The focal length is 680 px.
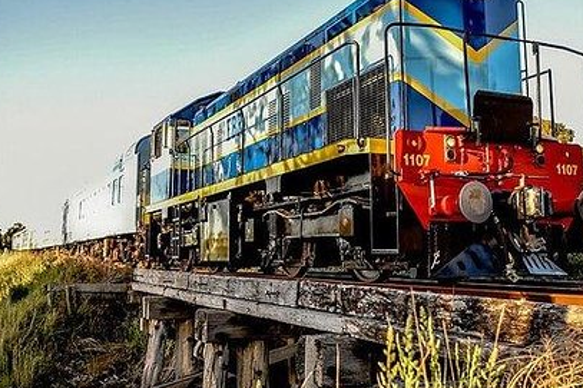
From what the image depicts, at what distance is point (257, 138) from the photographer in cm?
930

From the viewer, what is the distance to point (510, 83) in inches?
295

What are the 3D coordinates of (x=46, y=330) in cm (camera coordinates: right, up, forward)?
(-453, -251, 1250)

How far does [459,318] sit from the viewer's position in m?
3.45

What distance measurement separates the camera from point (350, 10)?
770cm

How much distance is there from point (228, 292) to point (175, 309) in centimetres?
314

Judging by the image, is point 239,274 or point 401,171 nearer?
point 401,171

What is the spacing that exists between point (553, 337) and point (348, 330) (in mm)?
1551

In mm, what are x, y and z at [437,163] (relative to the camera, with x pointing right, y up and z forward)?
(1259, 261, 5873)

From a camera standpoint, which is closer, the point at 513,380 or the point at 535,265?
the point at 513,380

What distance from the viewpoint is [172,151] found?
499 inches

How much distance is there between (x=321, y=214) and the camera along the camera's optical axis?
6.78 meters

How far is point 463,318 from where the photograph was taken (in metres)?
3.42

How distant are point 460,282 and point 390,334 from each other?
3435 mm

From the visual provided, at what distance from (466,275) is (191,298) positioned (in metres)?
3.62

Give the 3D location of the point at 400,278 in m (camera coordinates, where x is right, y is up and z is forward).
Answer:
(1.00, -0.78, 6.30)

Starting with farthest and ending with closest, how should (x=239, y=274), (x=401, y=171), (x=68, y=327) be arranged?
1. (x=68, y=327)
2. (x=239, y=274)
3. (x=401, y=171)

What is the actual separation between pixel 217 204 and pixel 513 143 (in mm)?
4315

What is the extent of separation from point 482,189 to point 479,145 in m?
0.72

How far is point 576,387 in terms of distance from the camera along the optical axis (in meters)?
2.74

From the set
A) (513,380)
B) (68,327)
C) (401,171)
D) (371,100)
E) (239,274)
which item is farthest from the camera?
(68,327)

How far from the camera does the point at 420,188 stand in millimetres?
5792

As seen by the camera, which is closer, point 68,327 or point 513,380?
point 513,380
